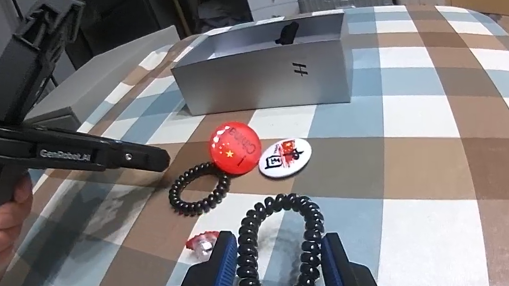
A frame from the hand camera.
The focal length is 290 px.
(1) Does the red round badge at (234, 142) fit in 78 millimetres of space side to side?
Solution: yes
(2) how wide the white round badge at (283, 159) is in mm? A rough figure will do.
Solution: 42 millimetres
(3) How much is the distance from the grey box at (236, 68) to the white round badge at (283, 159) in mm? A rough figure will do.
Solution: 109 millimetres
